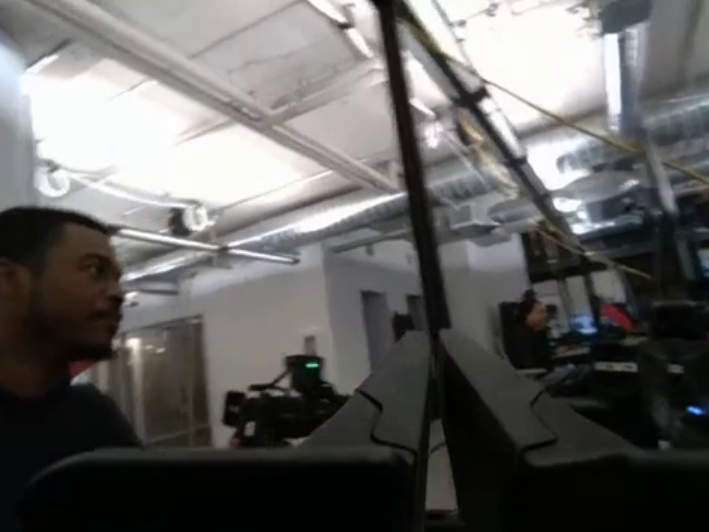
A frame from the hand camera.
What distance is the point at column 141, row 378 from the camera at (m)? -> 4.16 metres.
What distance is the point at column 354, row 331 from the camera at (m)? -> 3.92 metres.
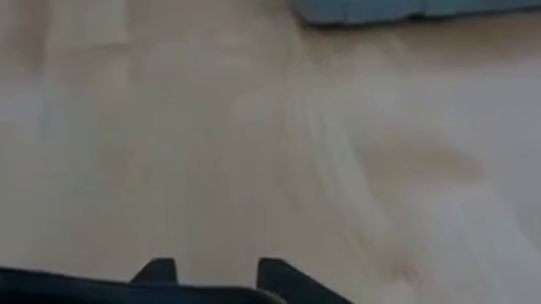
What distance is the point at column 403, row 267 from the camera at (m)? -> 0.21 metres.
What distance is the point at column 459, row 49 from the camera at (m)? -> 0.30 metres.
